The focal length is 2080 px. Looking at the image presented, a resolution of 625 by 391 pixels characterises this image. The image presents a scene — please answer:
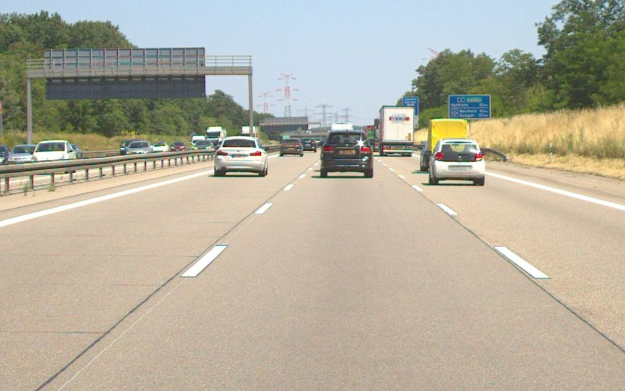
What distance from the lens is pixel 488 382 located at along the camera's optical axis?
12.7 metres

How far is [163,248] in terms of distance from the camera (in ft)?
89.2

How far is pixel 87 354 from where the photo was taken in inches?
558

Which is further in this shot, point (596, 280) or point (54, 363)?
point (596, 280)

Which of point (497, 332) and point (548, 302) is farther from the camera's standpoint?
point (548, 302)

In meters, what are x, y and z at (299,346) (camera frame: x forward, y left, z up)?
(14.88, 0.09, -1.07)

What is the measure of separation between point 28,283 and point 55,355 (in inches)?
264

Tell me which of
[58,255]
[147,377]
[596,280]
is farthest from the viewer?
[58,255]

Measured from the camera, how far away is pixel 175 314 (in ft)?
56.8

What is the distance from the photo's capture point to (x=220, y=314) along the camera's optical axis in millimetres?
17414

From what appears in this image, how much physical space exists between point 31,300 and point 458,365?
613 centimetres

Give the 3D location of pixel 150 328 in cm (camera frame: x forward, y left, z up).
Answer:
(1611, 125, -102)

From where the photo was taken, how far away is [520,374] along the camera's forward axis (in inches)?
521

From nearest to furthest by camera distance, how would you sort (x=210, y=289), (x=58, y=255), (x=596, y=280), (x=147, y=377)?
1. (x=147, y=377)
2. (x=210, y=289)
3. (x=596, y=280)
4. (x=58, y=255)

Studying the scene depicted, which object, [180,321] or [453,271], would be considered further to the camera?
[453,271]

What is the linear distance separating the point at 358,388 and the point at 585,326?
4.34 m

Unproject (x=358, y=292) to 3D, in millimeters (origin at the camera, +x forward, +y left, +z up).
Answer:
(19843, -443, -916)

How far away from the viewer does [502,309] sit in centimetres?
1803

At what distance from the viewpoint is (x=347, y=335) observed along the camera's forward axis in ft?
51.4

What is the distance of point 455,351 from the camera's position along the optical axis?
1457 cm

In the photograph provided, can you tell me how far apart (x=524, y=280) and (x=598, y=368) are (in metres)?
8.21

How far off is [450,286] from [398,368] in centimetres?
719

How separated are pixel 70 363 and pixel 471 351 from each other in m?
2.84
